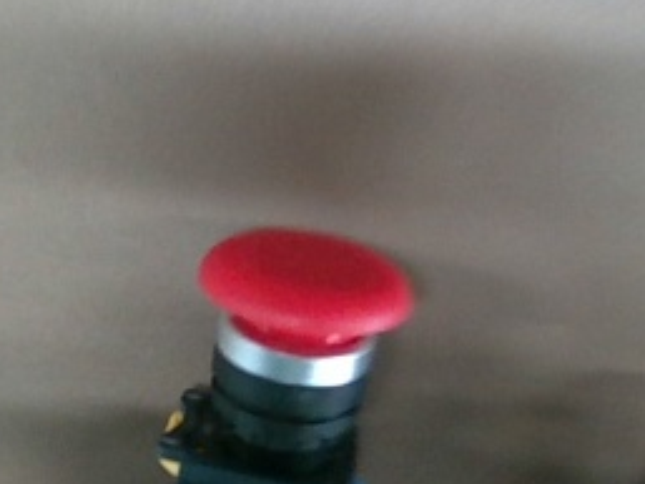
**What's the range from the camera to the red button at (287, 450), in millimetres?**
181 millimetres from the camera.

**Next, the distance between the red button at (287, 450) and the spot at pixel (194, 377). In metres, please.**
Looks like 0.035 metres.

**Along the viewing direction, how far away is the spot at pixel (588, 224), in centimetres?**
Close to 19.1 centimetres.

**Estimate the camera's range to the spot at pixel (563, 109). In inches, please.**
It's roughly 7.3 inches from the lens.

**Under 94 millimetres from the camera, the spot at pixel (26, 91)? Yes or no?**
No.

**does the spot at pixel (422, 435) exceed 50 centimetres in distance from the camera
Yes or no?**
No.

